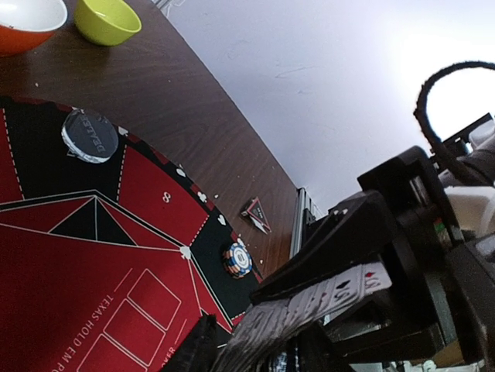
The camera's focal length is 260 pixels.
- How far do I need to slide sideways to line up with the green bowl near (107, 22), in millimetres?
- Roughly 193 millimetres to the left.
- Find how much the green bowl is above or below the end effector axis, per the wrist camera. Give it in millimetres.
- Move 180 millimetres up.
- How much further along its pointing direction must the tool tip go to reach the level of the green bowl, in millimetres?
- Around 247 millimetres forward.
